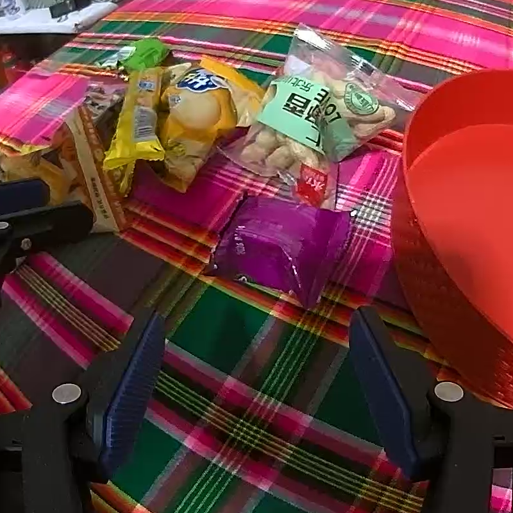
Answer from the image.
Q1. gripper aperture needed for the purple packet at pixel (282, 248), in m?
A1. The purple packet at pixel (282, 248): about 0.057 meters.

Q2. Can you measure the red basket at pixel (449, 290) to the desk at pixel (256, 495), in m?
A2. About 0.117 meters apart.

